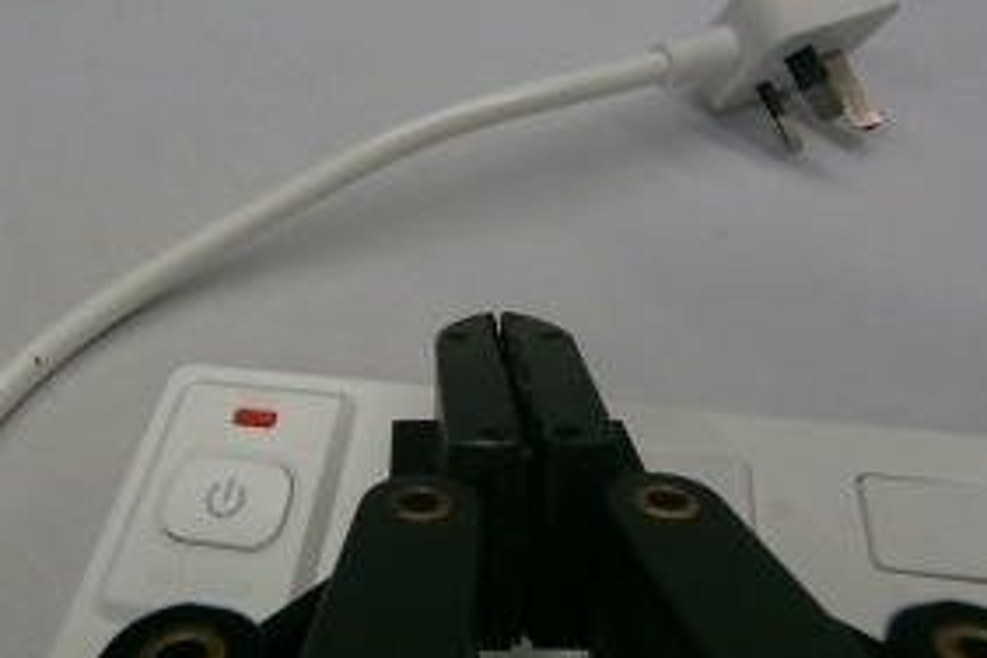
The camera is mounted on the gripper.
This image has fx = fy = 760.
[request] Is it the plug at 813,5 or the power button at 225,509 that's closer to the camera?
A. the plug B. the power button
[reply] B.
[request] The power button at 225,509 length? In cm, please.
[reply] 1.7 cm
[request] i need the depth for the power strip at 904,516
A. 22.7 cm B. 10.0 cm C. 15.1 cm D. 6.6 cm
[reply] B.
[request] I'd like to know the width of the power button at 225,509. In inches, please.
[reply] 0.5 in
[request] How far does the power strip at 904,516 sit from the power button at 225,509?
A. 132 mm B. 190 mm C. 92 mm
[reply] C.
